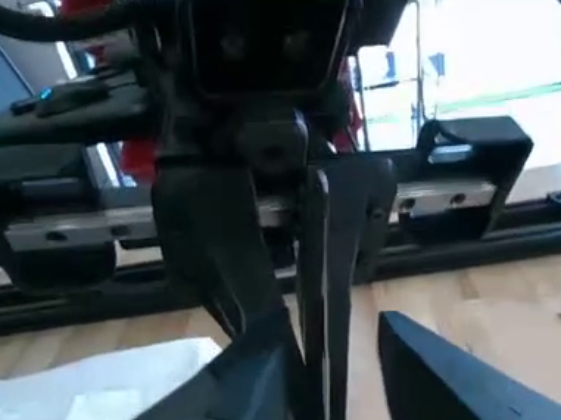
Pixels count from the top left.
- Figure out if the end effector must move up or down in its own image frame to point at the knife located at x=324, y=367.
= down
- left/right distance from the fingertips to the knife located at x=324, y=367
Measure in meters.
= 0.003 left
